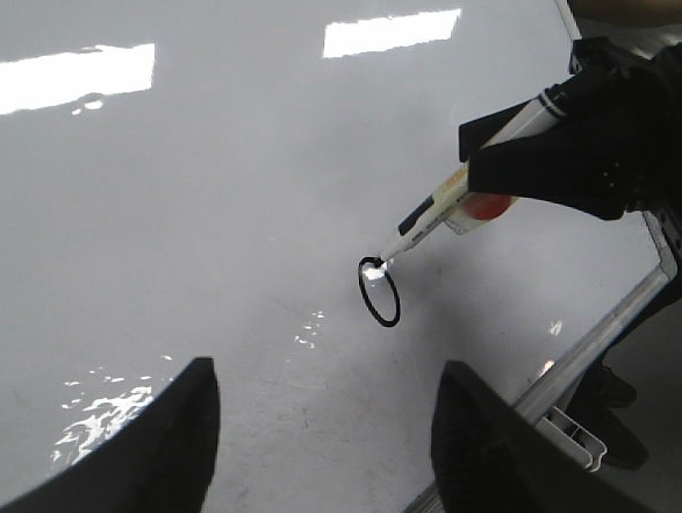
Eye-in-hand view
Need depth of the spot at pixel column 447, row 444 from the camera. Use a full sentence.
Looking through the camera, the spot at pixel column 447, row 444 is about 105 mm away.
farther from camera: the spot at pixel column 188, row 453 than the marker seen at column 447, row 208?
no
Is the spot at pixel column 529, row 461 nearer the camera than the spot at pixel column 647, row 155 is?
yes
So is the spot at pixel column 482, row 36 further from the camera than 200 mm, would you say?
yes
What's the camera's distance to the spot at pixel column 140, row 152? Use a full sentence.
Along the camera's viewing axis, the spot at pixel column 140, row 152 is 260 mm out.
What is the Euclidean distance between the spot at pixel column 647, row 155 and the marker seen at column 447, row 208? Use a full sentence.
In the real scene, the spot at pixel column 647, row 155 and the marker seen at column 447, row 208 are separated by 93 mm, point to point.
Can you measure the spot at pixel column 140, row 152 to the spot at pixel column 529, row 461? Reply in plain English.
Straight-line distance, the spot at pixel column 140, row 152 to the spot at pixel column 529, row 461: 228 mm.
